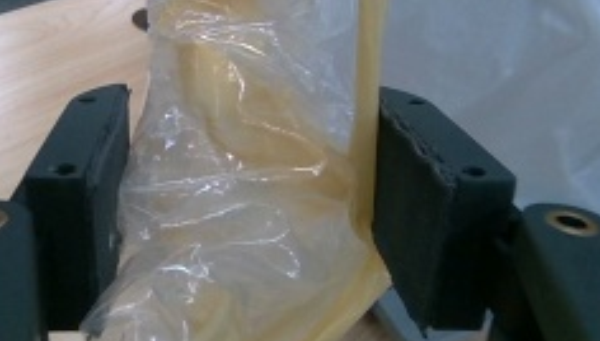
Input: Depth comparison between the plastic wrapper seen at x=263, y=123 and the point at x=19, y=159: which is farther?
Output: The point at x=19, y=159, it's more distant.
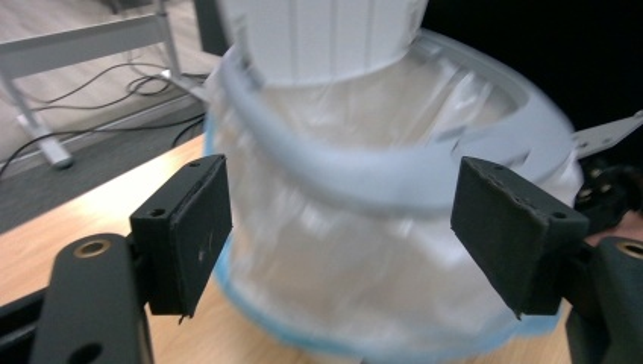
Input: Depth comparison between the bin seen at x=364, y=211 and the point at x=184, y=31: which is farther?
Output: The point at x=184, y=31, it's more distant.
